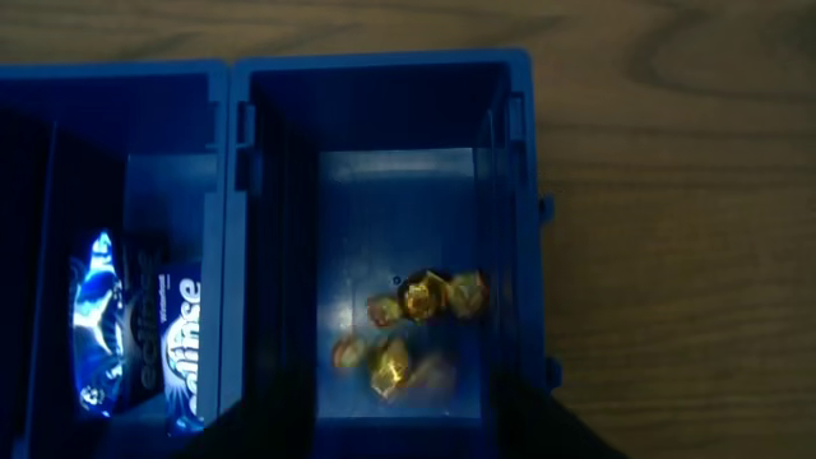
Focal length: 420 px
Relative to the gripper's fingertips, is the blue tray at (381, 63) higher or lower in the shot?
Higher.
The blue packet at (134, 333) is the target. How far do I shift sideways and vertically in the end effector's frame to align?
Left: 11.6 cm, down: 4.7 cm.
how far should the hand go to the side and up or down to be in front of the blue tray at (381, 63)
Left: 0.9 cm, up: 5.8 cm.
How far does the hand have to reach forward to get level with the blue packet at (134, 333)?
5.9 cm.
